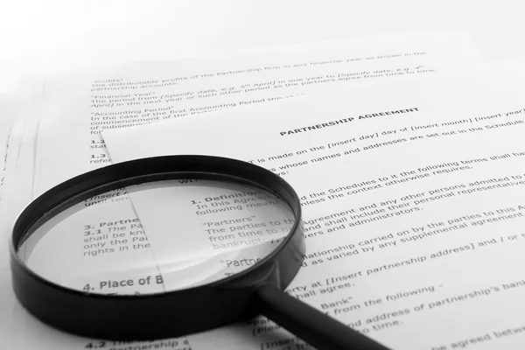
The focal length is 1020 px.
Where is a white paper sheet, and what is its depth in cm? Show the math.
Position in the image: (219, 87)
Edge pixels: (40, 126), (467, 38)
Apparent span = sqrt((467 - 40)^2 + (126 - 38)^2) = 436 px
True span ≈ 18.9 cm
Depth = focal length * true span / apparent span = 1020 * 18.9 / 436 = 44.2 cm
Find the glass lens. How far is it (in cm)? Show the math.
Position in the image: (157, 237)
Edge pixels: (21, 255), (291, 219)
Apparent span = sqrt((291 - 21)^2 + (255 - 219)^2) = 272 px
True span ≈ 8.4 cm
Depth = focal length * true span / apparent span = 1020 * 8.4 / 272 = 31.5 cm
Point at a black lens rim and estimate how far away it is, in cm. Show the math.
Position in the image: (154, 304)
Edge pixels: (12, 283), (301, 231)
Apparent span = sqrt((301 - 12)^2 + (283 - 231)^2) = 294 px
True span ≈ 8.3 cm
Depth = focal length * true span / apparent span = 1020 * 8.3 / 294 = 28.8 cm
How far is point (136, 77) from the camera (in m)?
0.451
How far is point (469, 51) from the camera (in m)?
0.465
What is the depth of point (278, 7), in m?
0.575
